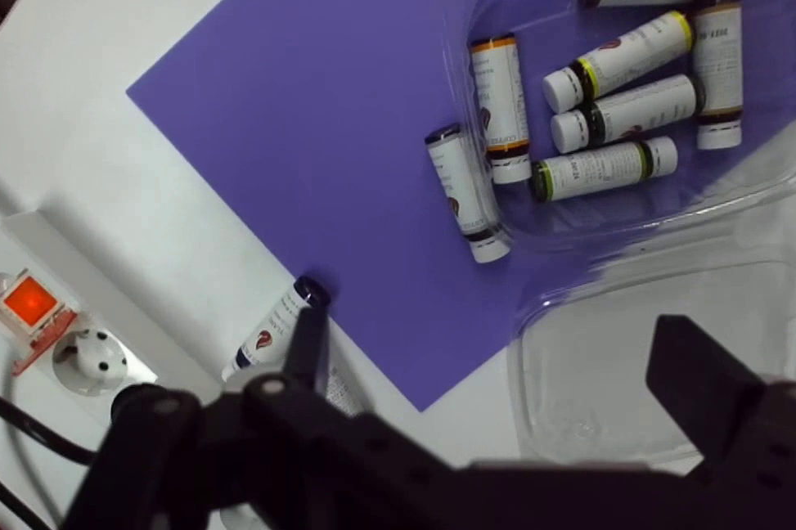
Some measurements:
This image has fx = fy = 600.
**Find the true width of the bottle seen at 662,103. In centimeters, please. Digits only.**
2.5

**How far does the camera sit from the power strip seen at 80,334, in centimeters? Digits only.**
33.8

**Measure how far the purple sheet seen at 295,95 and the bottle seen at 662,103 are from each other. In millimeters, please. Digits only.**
198

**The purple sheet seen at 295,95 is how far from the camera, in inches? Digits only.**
13.2

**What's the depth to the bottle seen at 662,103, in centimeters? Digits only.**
31.9

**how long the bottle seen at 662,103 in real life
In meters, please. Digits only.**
0.083

